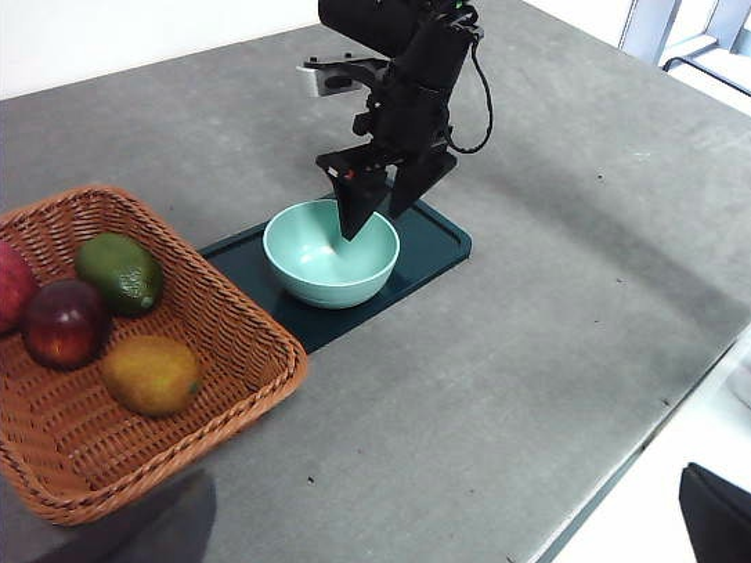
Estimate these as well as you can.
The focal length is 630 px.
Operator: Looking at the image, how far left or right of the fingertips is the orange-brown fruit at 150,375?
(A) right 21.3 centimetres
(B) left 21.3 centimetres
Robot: (B)
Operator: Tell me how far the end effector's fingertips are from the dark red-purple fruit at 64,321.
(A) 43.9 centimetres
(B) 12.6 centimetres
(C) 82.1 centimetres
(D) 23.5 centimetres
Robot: (A)
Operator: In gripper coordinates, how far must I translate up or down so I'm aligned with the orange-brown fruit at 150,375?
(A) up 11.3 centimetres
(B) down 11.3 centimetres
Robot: (B)
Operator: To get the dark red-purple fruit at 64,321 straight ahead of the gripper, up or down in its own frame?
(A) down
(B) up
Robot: (A)
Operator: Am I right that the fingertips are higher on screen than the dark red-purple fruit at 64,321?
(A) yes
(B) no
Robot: (B)
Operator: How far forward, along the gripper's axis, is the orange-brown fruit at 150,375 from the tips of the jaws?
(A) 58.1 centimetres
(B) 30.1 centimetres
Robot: (B)
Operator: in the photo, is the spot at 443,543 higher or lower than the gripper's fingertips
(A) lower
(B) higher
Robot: (A)
